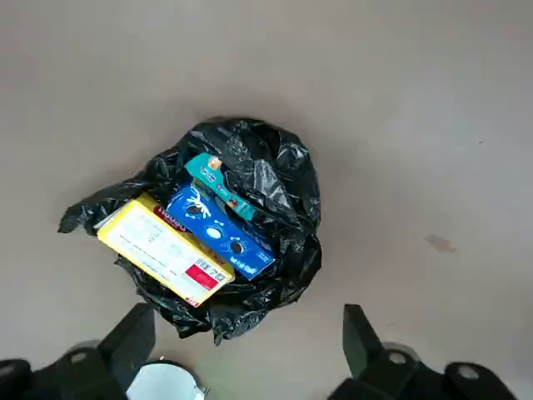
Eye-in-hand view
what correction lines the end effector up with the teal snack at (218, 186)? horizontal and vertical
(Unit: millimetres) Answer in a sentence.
In the wrist camera view, aligning the jaws with the teal snack at (218, 186) takes a move of 66 mm to the left and 38 mm up.
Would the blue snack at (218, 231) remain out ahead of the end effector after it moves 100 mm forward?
Yep.
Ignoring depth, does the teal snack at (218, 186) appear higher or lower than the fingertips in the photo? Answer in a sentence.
In the photo, the teal snack at (218, 186) appears higher than the fingertips.
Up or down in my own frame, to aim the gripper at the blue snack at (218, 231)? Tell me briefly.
Move the gripper down.
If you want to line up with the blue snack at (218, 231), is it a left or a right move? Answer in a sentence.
The blue snack at (218, 231) is positioned to the gripper's left.
